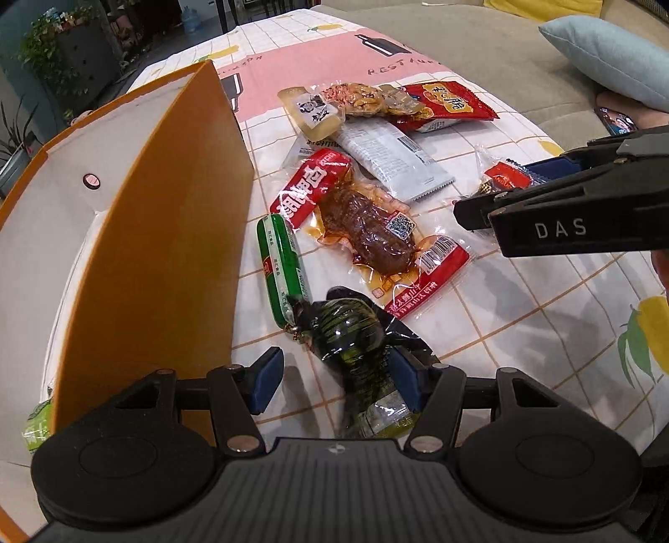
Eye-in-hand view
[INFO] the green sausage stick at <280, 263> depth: 18.3 centimeters
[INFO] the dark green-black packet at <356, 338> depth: 13.9 centimeters
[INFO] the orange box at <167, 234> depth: 12.7 centimeters
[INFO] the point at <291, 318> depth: 16.7 centimeters
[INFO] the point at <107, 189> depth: 25.6 centimeters
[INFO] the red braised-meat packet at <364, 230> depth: 19.6 centimeters
